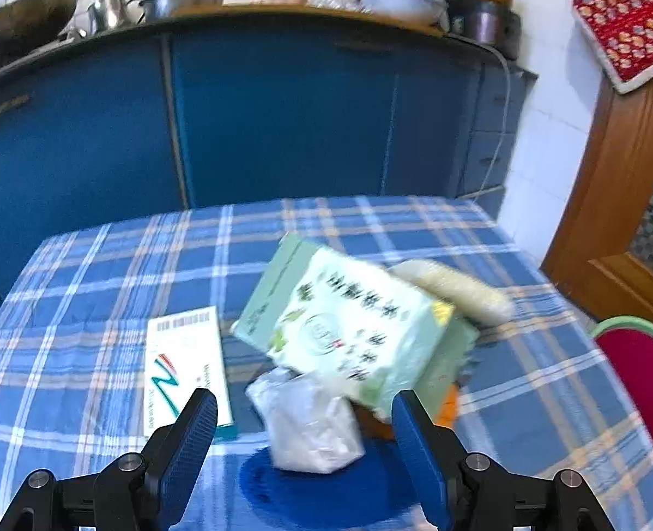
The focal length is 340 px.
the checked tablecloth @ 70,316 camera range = 224 millimetres
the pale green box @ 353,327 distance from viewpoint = 143 millimetres
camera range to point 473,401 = 184 millimetres
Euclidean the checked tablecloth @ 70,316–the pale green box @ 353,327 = 244 millimetres
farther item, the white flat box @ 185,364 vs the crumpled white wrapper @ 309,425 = The white flat box
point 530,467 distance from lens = 145 millimetres
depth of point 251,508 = 130 millimetres
